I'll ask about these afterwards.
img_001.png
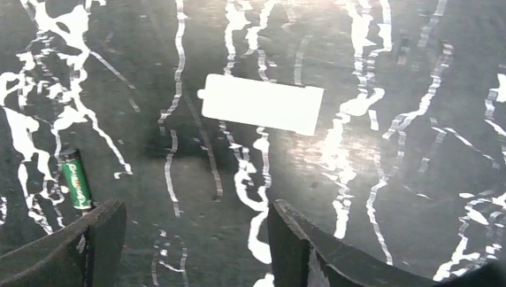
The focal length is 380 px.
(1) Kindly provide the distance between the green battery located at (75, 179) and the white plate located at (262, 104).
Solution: 12.0 centimetres
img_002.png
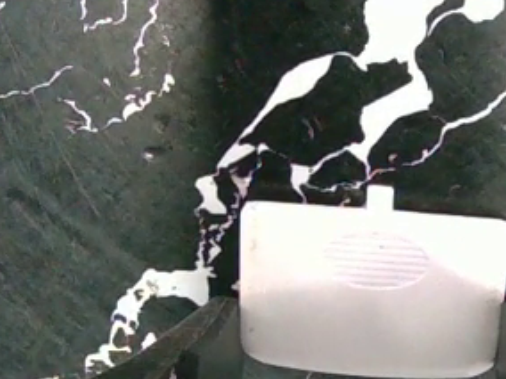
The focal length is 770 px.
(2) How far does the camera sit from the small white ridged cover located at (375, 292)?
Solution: 14.0 centimetres
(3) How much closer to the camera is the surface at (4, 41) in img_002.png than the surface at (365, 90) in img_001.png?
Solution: 8.0 centimetres
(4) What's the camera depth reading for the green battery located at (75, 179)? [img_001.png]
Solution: 22.1 centimetres
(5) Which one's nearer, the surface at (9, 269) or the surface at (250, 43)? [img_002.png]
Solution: the surface at (250, 43)
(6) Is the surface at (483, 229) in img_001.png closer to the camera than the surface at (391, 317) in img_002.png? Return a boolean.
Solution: false
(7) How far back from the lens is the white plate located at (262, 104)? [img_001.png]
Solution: 21.7 centimetres
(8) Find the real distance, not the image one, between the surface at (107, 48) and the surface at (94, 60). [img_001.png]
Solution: 1.0 centimetres
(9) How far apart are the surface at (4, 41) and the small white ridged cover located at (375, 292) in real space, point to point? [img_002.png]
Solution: 7.6 centimetres
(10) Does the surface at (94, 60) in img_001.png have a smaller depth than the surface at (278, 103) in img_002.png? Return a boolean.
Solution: false
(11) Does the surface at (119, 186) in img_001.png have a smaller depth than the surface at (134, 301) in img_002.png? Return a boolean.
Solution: false
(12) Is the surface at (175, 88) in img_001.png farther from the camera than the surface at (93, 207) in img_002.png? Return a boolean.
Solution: true
